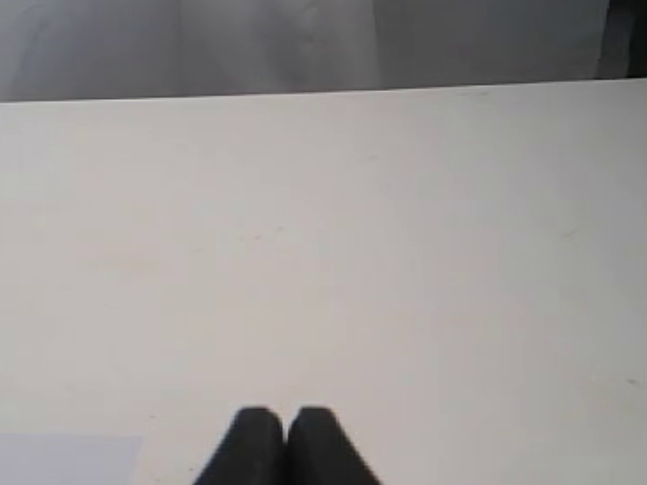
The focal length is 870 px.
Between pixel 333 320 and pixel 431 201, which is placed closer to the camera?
pixel 333 320

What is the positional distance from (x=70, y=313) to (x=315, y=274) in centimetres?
13.0

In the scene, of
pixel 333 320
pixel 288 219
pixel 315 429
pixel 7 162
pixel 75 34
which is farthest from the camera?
pixel 75 34

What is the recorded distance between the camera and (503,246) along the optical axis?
0.497 m

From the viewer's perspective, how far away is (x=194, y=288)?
0.460 metres

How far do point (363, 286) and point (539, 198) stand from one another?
146 millimetres

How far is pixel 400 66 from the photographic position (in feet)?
2.812

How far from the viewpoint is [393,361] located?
410mm

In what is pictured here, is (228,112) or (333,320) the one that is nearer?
(333,320)

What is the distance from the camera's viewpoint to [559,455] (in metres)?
0.361

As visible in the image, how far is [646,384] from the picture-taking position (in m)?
0.399

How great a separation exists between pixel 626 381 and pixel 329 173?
9.56 inches

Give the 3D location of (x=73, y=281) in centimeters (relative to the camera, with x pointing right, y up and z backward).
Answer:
(-13.5, -2.1, -46.6)

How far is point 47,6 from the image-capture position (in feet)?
2.546

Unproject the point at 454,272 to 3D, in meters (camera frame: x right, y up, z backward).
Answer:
(0.070, -0.016, -0.474)

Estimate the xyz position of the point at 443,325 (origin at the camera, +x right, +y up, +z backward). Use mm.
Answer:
(59, -41, -434)

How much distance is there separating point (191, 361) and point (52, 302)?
0.300ft

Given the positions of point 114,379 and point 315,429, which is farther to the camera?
point 114,379

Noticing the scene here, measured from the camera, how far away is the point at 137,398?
386 mm

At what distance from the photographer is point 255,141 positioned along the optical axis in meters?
0.614

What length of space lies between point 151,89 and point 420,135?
12.21 inches

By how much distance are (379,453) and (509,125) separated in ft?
1.120

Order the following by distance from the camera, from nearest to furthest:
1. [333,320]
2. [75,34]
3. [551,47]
[333,320]
[75,34]
[551,47]
